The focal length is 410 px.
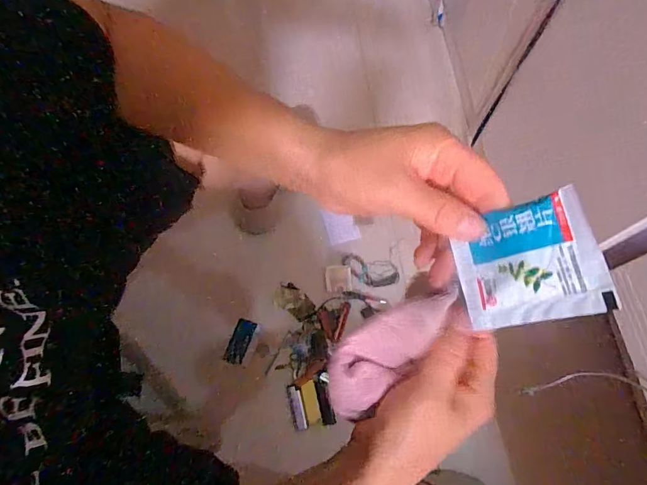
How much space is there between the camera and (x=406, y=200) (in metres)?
0.232

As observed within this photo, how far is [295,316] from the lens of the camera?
0.818 meters

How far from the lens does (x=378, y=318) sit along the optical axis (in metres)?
0.254

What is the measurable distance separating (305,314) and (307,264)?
107 mm

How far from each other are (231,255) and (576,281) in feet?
2.407

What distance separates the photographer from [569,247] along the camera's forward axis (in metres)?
0.211

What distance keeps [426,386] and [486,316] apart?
2.09 inches

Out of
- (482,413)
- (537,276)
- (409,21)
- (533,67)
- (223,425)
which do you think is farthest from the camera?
(409,21)

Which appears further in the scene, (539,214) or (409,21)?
(409,21)

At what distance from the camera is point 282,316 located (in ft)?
2.689

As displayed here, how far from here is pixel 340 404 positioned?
0.887ft

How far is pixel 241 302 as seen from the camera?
0.834 m

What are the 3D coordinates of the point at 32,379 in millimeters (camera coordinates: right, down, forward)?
(-185, 87, 263)

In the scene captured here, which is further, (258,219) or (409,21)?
(409,21)

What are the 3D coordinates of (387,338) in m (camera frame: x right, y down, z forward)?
(0.039, 0.058, 0.253)

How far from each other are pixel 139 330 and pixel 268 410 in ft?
0.927

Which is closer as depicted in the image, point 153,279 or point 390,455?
point 390,455

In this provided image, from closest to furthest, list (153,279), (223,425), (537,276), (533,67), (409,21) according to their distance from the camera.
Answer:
(537,276), (533,67), (223,425), (153,279), (409,21)

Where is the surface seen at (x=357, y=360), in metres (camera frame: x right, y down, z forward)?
(0.021, 0.074, 0.261)

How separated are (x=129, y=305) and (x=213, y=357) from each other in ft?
0.621

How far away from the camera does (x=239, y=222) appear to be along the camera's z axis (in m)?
0.881

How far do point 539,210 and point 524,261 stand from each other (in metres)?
0.028

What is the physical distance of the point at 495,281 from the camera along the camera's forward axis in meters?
0.233
